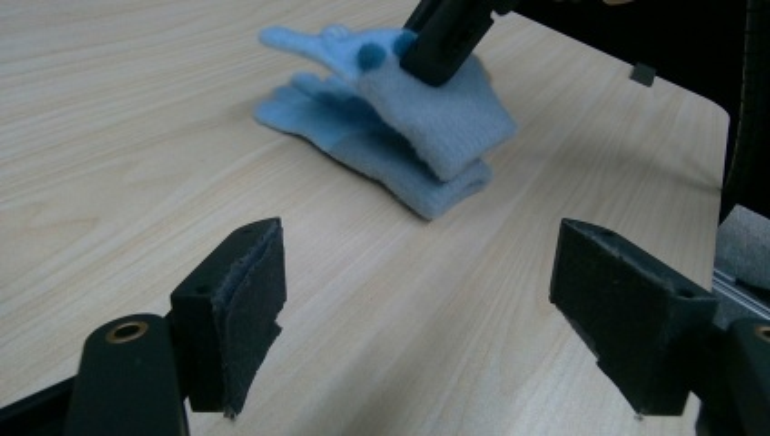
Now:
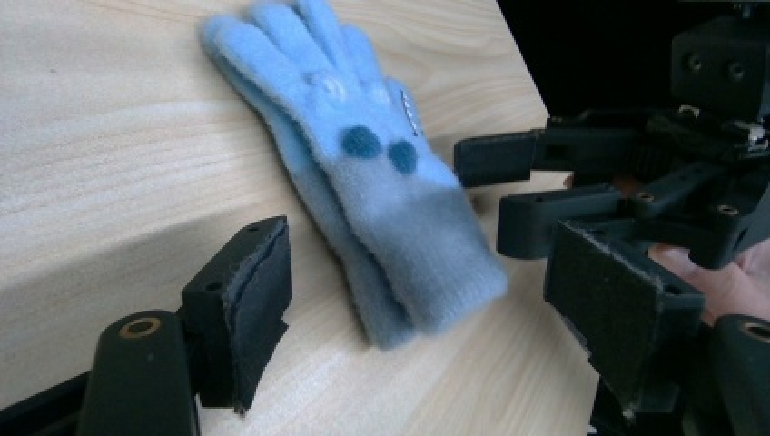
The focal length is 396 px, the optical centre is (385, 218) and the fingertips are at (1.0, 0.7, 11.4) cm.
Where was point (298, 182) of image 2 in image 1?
[337, 154]
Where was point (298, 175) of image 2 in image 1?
[335, 148]
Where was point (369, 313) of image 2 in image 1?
[409, 196]
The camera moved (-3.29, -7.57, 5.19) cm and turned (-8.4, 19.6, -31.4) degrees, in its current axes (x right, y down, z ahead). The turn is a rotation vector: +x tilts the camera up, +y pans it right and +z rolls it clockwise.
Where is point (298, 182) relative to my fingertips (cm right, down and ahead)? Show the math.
In image 1: (337, 154)
Lens distortion: small
With the camera's turn undone = (337, 154) rotated by (8.4, -19.6, 31.4) degrees = (255, 29)
Parallax in y = 29 - 182 = -153 px
Pixels from centre = 29 - 218 = -189 px
Depth = (focal length · move down - pixels from centre · move ahead) / parallax = (396 · (-7.57) - (-189) · 5.19) / (-153) = (-2997.72 - (-980.91)) / (-153) = -2016.81 / (-153) = 13.2 cm
Right of the camera = (x - centre x) · depth / focal length = (298 - 385) · 13.2 / 396 = -2.9 cm
Down from the camera = (y - centre y) · depth / focal length = (182 - 218) · 13.2 / 396 = -1.2 cm
From the fingertips = (right, down, depth) - fingertips = (-2.9, -1.2, 13.2) - (1.0, 0.7, 11.4) = (-3.9, -1.9, 1.8) cm
Between the fingers? no
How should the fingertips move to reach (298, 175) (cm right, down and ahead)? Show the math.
In image 1: (335, 148)
Lens distortion: small
With the camera's turn undone = (335, 148) rotated by (8.4, -19.6, 31.4) degrees = (257, 21)
Parallax in y = 21 - 175 = -154 px
Pixels from centre = 21 - 218 = -197 px
Depth = (focal length · move down - pixels from centre · move ahead) / parallax = (396 · (-7.57) - (-197) · 5.19) / (-154) = (-2997.72 - (-1022.43)) / (-154) = -1975.29 / (-154) = 12.8 cm
Right of the camera = (x - centre x) · depth / focal length = (298 - 385) · 12.8 / 396 = -2.8 cm
Down from the camera = (y - centre y) · depth / focal length = (175 - 218) · 12.8 / 396 = -1.4 cm
From the fingertips = (right, down, depth) - fingertips = (-2.8, -1.4, 12.8) - (1.0, 0.7, 11.4) = (-3.8, -2.1, 1.4) cm
Between the fingers? no
